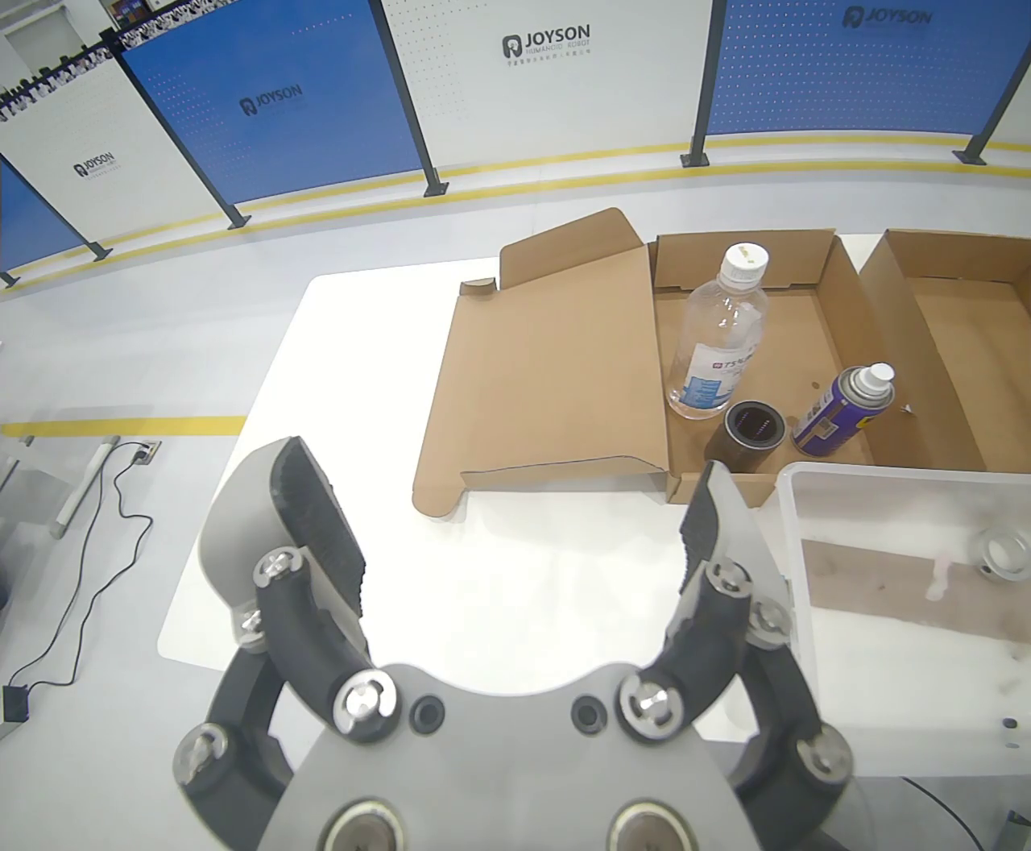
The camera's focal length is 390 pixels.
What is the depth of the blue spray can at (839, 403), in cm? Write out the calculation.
True span ≈ 4.3 cm
Opposite edges: (826, 390), (863, 427)
Apparent span = √((863 - 826)² + (427 - 390)²) = 52 px
Distance from the camera = focal length × true span / apparent span = 390 × 4.3 / 52 = 32.2 cm
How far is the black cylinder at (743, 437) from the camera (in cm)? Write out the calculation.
True span ≈ 4.8 cm
Opposite edges: (721, 423), (771, 454)
Apparent span = √((771 - 721)² + (454 - 423)²) = 59 px
Distance from the camera = focal length × true span / apparent span = 390 × 4.8 / 59 = 31.7 cm
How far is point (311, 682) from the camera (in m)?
0.065
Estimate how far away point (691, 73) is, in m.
1.709
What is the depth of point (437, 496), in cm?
41.5
